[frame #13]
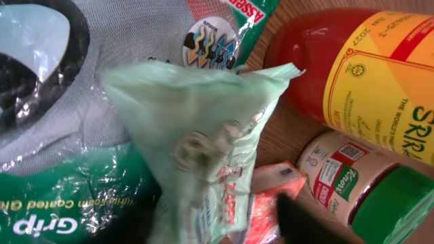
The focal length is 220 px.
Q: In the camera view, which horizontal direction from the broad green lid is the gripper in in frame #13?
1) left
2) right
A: 1
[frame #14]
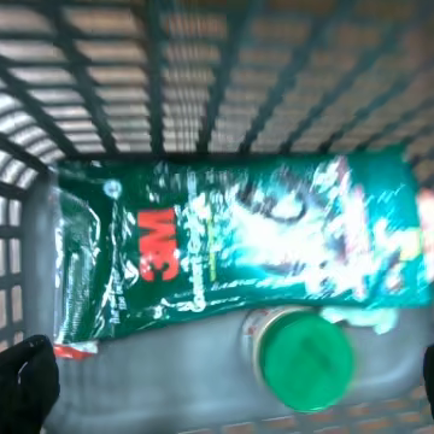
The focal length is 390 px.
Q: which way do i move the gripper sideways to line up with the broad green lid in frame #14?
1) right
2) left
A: 1
